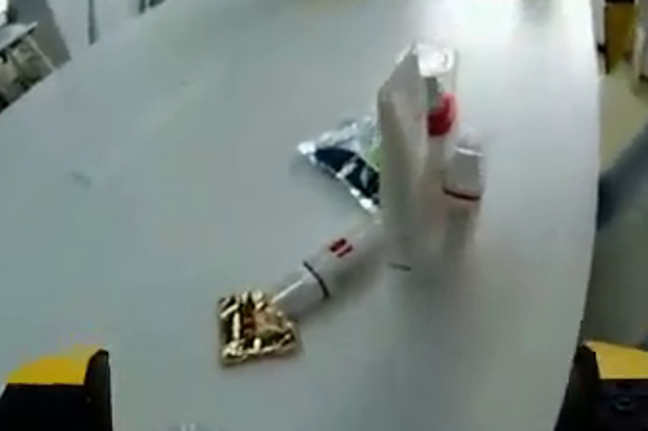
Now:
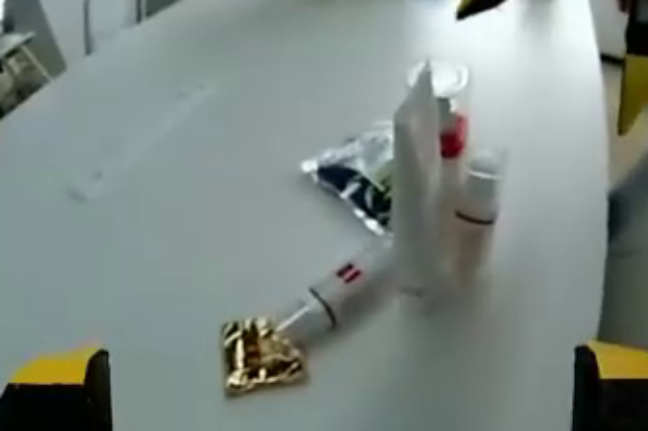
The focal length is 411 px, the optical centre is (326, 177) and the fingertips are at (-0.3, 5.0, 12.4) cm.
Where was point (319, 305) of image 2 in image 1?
[312, 278]
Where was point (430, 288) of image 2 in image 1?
[418, 262]
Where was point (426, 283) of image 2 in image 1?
[414, 257]
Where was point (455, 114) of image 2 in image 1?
[442, 94]
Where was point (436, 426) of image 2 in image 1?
[422, 395]
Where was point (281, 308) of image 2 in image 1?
[276, 281]
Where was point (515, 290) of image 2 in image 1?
[502, 264]
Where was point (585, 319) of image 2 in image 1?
[571, 295]
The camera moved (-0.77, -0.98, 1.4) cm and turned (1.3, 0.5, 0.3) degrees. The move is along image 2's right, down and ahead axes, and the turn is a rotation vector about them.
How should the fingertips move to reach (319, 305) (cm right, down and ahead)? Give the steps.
Match in image 1: (312, 278)
Lens distortion: too large to triangulate
Estimated depth ≈ 28.8 cm
Right of the camera ≈ -0.5 cm
Down from the camera ≈ 9.3 cm
Offset = (right, down, depth) - fingertips = (-0.5, 9.3, 28.8) - (-0.3, 5.0, 12.4) = (-0.2, 4.3, 16.4) cm
Would closing now pinch that exact spot? no
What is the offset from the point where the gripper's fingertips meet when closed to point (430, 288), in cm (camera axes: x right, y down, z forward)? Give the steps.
Match in image 1: (418, 262)
Lens distortion: too large to triangulate
Estimated depth ≈ 27.4 cm
Right of the camera ≈ 7.3 cm
Down from the camera ≈ 7.8 cm
Offset = (right, down, depth) - fingertips = (7.3, 7.8, 27.4) - (-0.3, 5.0, 12.4) = (7.6, 2.8, 15.0) cm
Would closing now pinch that exact spot? no
